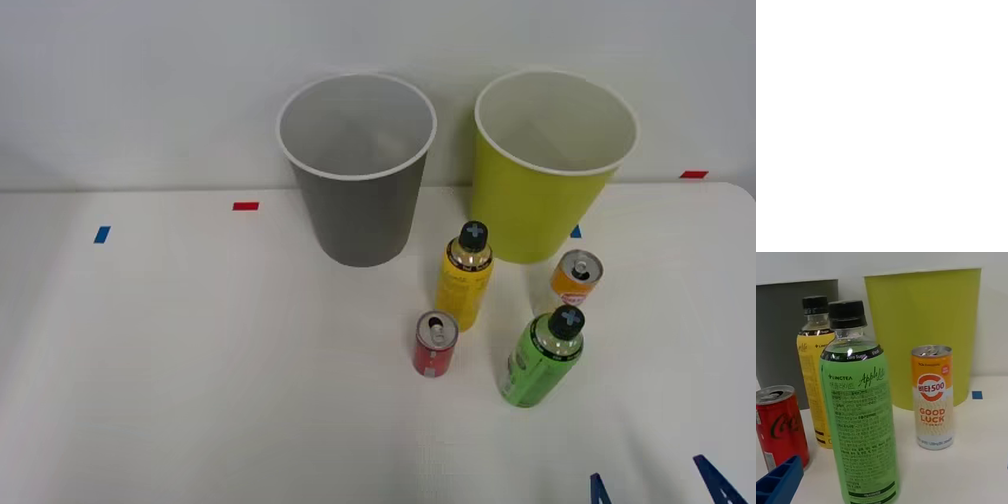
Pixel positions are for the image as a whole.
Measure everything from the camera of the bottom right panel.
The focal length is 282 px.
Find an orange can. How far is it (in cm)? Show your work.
Position in the image: (932, 396)
Edge pixels: (931, 345), (933, 450)
Apparent size = √((933 − 931)² + (450 − 345)²) = 105 px
Physical size ≈ 14.0 cm
Distance from the camera = focal length × physical size ÷ apparent size = 282 × 14.0 ÷ 105 = 37.6 cm
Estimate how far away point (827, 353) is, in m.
0.237
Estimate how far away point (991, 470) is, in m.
0.334
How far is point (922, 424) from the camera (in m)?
0.370
